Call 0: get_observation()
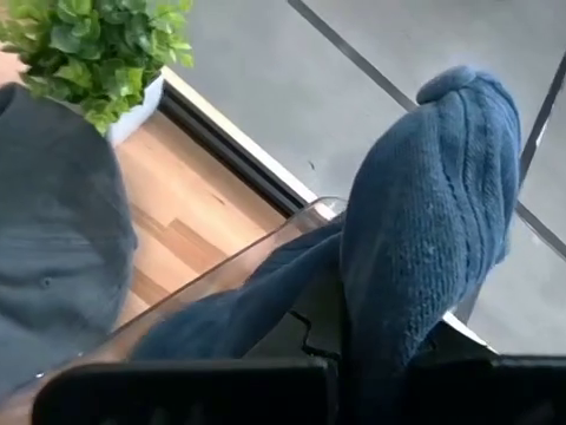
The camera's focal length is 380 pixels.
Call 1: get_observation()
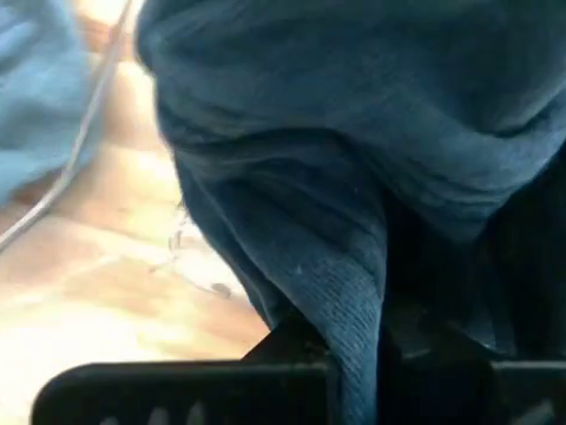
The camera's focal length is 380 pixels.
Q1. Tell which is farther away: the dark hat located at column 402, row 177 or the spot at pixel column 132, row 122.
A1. The spot at pixel column 132, row 122

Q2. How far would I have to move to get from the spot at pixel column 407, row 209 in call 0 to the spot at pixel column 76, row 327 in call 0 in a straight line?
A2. 11.1 inches

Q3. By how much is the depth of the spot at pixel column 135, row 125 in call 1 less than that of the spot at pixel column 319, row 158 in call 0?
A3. 50.1 inches

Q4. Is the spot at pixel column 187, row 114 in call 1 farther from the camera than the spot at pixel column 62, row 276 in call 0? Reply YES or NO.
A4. NO

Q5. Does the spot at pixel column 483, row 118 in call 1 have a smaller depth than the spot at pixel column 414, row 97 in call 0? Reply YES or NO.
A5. YES

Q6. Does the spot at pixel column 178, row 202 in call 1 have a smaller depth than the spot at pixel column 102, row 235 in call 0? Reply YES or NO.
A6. YES

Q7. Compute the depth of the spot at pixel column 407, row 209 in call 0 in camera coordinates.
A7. 3.1 inches

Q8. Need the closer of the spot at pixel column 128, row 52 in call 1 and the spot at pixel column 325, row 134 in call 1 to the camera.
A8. The spot at pixel column 325, row 134 in call 1

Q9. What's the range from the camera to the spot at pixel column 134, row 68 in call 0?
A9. 10.0 inches

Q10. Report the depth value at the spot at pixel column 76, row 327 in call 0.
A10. 11.2 inches

